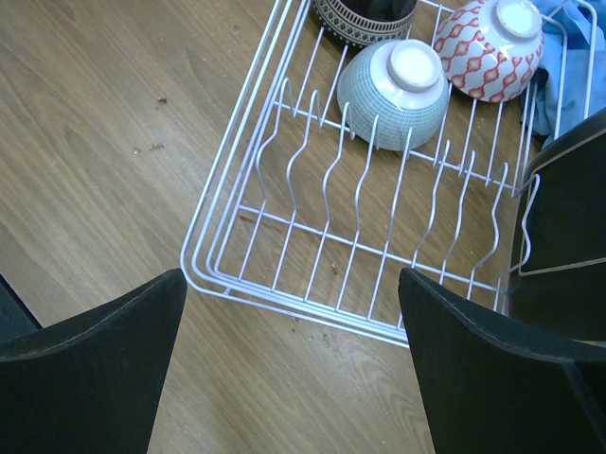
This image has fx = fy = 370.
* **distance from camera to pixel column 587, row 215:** 0.264 m
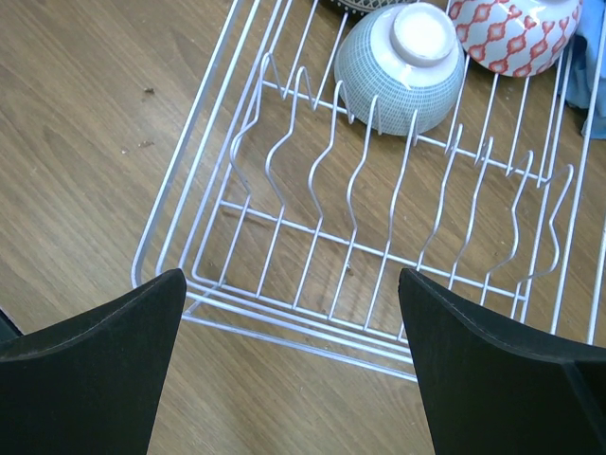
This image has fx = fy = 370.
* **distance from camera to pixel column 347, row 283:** 0.318 m
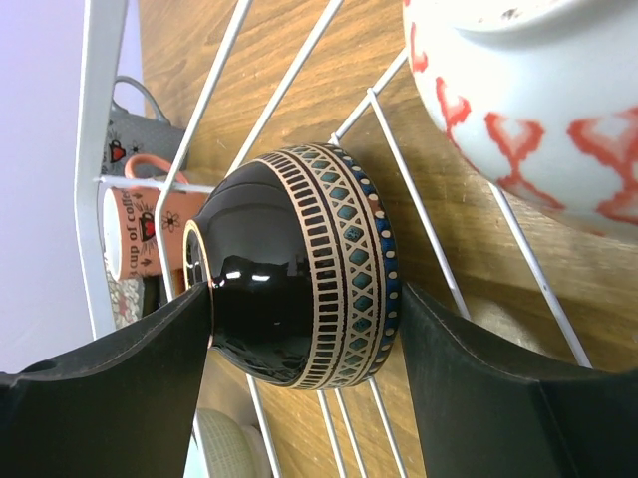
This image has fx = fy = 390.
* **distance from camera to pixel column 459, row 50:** 0.069 m
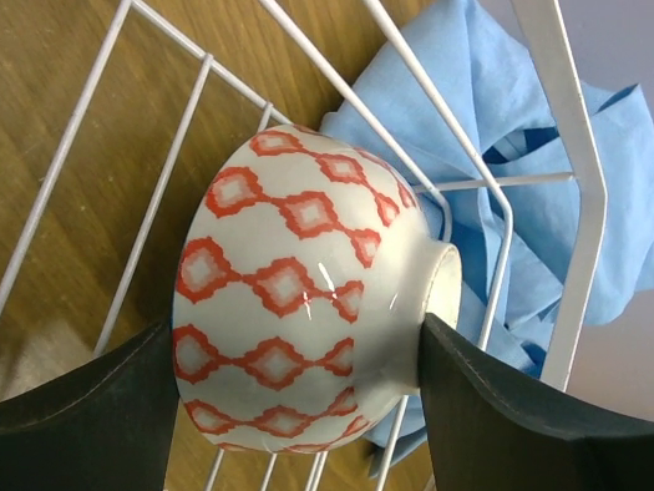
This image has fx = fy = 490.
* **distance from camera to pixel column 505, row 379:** 0.090 m
